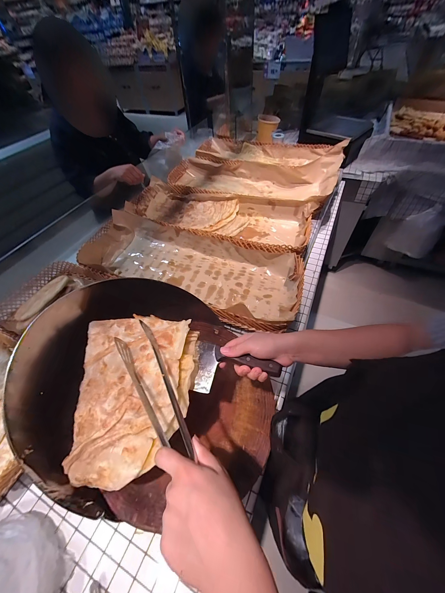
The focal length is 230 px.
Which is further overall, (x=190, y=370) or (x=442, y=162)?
(x=442, y=162)

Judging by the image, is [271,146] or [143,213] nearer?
[143,213]

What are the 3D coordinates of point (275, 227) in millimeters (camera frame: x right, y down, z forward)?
(230, -301, 989)

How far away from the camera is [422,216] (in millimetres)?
1405

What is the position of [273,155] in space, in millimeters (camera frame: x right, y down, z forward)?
(322, -892, 1429)

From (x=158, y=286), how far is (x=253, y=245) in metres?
0.42

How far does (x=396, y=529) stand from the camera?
6.63 inches

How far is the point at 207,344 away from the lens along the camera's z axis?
441 millimetres

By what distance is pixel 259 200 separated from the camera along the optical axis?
1017 mm

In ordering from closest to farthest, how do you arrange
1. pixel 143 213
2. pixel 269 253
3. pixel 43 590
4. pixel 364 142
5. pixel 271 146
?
pixel 43 590 < pixel 269 253 < pixel 143 213 < pixel 364 142 < pixel 271 146

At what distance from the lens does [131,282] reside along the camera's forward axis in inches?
20.60

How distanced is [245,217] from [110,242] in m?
0.60

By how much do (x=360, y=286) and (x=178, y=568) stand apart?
6.678 ft

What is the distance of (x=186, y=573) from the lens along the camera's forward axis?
0.20 meters

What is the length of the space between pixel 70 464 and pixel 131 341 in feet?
0.77

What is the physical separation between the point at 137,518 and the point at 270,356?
1.364 ft

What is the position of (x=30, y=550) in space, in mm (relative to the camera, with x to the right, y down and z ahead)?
(-335, 442, 393)

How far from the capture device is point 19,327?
2.248 ft

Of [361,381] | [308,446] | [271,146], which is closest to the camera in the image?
[361,381]

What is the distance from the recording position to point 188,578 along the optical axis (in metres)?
0.20

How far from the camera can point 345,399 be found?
0.29 metres

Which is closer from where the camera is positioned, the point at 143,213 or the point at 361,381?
the point at 361,381

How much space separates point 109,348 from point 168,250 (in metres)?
0.58
